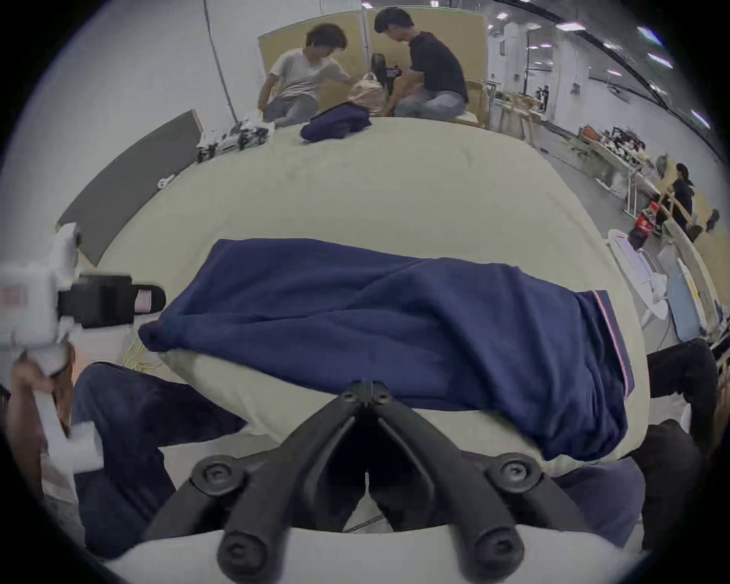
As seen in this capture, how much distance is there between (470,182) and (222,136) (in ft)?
4.28

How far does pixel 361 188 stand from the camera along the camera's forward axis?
389 mm

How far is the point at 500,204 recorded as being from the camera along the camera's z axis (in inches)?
13.35

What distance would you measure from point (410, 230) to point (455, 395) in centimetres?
23.1

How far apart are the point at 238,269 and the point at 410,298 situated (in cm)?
22.6

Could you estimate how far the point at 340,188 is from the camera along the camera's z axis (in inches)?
15.63

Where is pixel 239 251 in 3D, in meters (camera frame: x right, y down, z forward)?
(-0.179, -0.058, 0.271)

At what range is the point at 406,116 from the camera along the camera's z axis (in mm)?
959

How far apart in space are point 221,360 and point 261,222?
0.26 metres

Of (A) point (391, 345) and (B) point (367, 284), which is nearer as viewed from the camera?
(A) point (391, 345)

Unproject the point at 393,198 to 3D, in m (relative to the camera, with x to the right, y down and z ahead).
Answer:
(0.050, -0.166, 0.359)

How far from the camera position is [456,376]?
0.18m

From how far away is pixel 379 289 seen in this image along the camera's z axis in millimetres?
224

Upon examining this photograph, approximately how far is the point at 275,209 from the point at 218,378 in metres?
0.32

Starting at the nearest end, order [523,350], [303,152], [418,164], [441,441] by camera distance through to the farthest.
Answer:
[441,441] → [523,350] → [418,164] → [303,152]

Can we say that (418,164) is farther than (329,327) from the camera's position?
Yes

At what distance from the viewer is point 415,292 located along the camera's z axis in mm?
210

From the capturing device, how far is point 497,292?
0.20 m

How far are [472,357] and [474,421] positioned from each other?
0.06m

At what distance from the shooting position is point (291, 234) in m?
0.33

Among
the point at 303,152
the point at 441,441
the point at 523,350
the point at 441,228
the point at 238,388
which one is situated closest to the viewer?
the point at 441,441

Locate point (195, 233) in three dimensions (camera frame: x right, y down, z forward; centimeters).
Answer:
(-39.0, -13.6, 38.6)

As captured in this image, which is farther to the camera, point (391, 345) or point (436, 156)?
point (436, 156)
